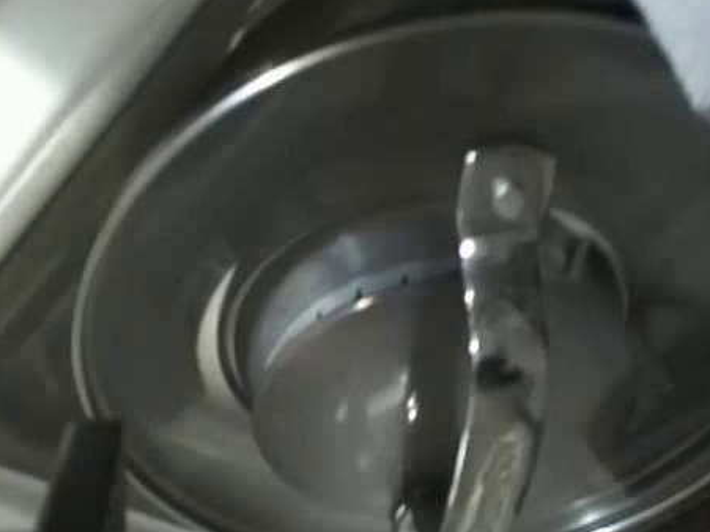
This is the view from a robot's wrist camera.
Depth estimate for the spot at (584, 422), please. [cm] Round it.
31
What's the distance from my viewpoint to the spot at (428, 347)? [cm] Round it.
27
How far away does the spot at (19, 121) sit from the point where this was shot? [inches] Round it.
8
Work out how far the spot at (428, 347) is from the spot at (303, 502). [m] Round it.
0.08
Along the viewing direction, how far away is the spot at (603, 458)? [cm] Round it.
32
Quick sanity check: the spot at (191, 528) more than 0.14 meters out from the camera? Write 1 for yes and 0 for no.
1
